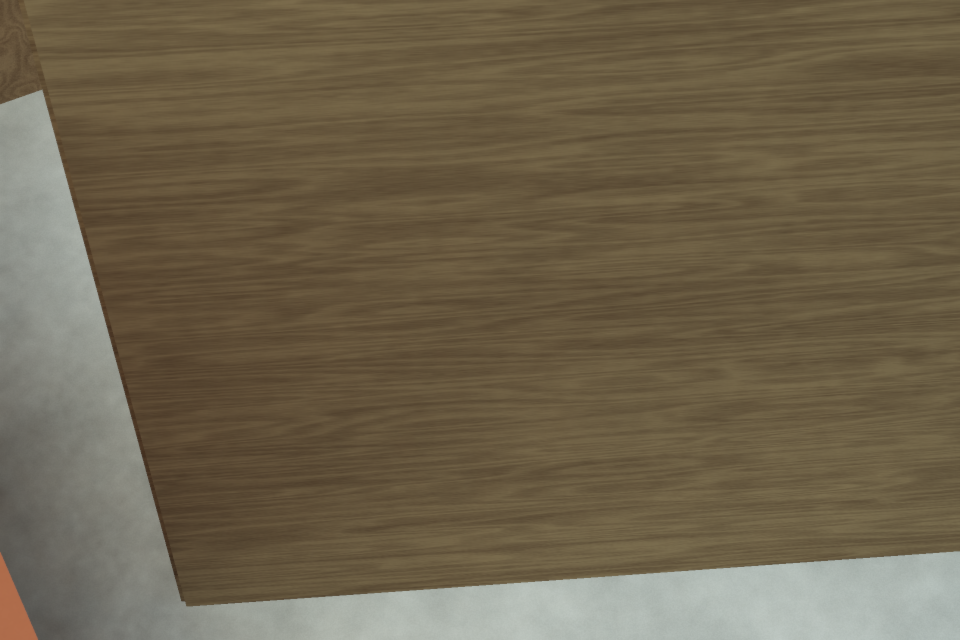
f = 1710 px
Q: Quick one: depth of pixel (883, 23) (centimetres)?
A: About 65.1 cm.
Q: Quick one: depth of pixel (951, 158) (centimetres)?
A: About 71.3 cm.
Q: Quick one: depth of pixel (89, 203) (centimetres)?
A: About 69.2 cm.
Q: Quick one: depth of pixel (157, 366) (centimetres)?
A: About 77.8 cm.
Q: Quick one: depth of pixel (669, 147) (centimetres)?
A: About 69.4 cm.
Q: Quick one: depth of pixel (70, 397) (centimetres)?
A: About 103.7 cm.
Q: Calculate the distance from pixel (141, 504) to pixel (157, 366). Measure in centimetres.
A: About 23.3 cm.
